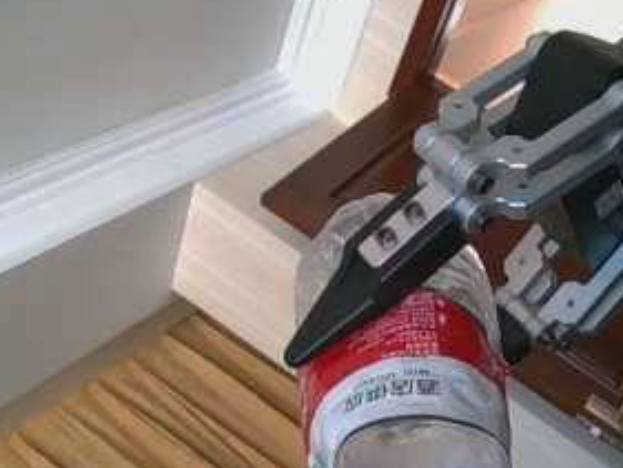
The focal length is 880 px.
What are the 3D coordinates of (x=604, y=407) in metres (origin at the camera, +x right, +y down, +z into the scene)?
(0.729, 0.428, 2.093)

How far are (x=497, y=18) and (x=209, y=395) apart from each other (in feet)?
5.446

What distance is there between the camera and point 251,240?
2.542 meters

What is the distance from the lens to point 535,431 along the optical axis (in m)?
2.208

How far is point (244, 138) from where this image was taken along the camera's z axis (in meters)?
2.837

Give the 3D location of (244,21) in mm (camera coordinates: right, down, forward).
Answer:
(-199, -645, 2822)

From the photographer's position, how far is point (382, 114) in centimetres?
273.5

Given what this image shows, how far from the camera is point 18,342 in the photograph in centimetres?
234.3

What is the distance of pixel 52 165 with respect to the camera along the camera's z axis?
7.900 feet

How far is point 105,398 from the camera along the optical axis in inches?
116.39

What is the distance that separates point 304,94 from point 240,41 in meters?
0.398

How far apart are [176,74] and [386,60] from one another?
0.789 m

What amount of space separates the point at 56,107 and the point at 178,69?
0.456 metres

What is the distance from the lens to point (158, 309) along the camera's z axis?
2923 millimetres

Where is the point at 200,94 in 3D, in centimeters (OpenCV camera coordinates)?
(-34.2, -42.9, 285.8)

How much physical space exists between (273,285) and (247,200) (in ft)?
0.833

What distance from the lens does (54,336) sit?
8.113 feet
